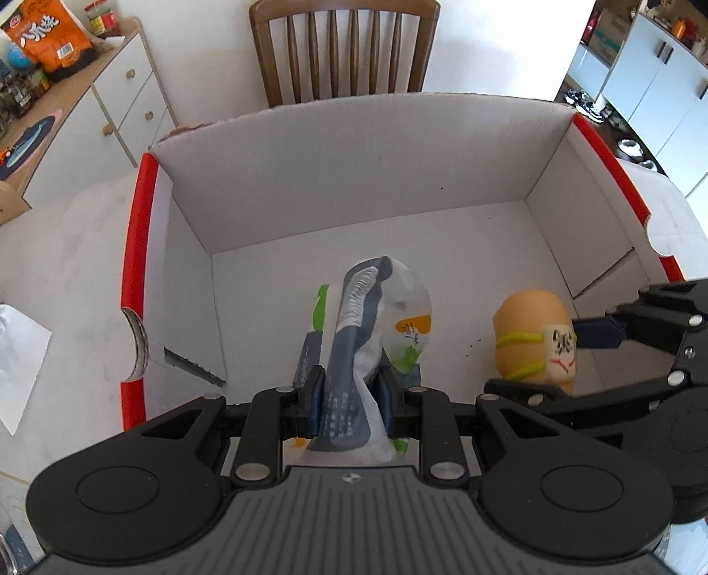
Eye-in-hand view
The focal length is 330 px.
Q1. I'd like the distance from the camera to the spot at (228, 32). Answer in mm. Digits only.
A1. 599

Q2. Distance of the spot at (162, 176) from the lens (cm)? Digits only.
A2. 14.7

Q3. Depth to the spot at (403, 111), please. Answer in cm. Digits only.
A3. 16.0

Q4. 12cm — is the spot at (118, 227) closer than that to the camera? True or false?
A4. False.

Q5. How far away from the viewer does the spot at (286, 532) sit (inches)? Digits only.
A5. 1.7

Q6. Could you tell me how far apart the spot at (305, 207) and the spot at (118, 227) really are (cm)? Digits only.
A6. 18.7

